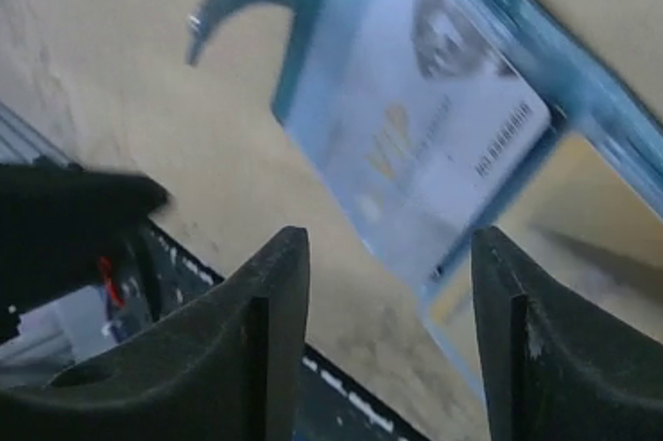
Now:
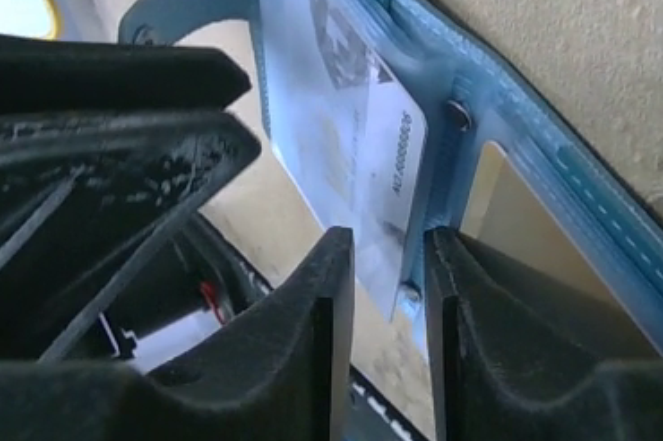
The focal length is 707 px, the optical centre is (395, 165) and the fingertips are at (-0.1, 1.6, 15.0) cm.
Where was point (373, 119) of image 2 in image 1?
[472, 108]
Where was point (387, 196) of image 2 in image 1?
[464, 177]
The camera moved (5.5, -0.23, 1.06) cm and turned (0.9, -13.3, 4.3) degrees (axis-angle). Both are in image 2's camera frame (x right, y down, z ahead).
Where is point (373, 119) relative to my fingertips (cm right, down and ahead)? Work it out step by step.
In image 1: (472, 108)
Lens distortion: small
Corrected for the turn = (472, 108) rotated by (-0.9, 13.3, -4.3) degrees = (641, 104)
Parallax in x = 641 - 373 = 268 px
Pixels from centre = 641 - 395 = 246 px
Depth = (focal length * move right - pixels from centre * move ahead) / parallax = (707 * 5.5 - 246 * 1.06) / 268 = (3888.5 - 260.76) / 268 = 3627.74 / 268 = 13.5 cm
Right of the camera = (x - centre x) * depth / focal length = (373 - 395) * 13.5 / 707 = -0.4 cm
Down from the camera = (y - centre y) * depth / focal length = (119 - 165) * 13.5 / 707 = -0.9 cm
From the fingertips = (right, down, depth) - fingertips = (-0.4, -0.9, 13.5) - (-0.1, 1.6, 15.0) = (-0.3, -2.5, -1.5) cm
Between the fingers? no
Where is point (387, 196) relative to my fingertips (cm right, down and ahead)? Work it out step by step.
In image 1: (464, 177)
Lens distortion: small
Corrected for the turn = (464, 177) rotated by (-0.9, 13.3, -4.3) degrees = (638, 177)
Parallax in x = 638 - 387 = 251 px
Pixels from centre = 638 - 395 = 243 px
Depth = (focal length * move right - pixels from centre * move ahead) / parallax = (707 * 5.5 - 243 * 1.06) / 251 = (3888.5 - 257.58) / 251 = 3630.92 / 251 = 14.5 cm
Right of the camera = (x - centre x) * depth / focal length = (387 - 395) * 14.5 / 707 = -0.2 cm
Down from the camera = (y - centre y) * depth / focal length = (196 - 165) * 14.5 / 707 = 0.6 cm
From the fingertips = (right, down, depth) - fingertips = (-0.2, 0.6, 14.5) - (-0.1, 1.6, 15.0) = (-0.1, -1.0, -0.5) cm
Between the fingers? yes
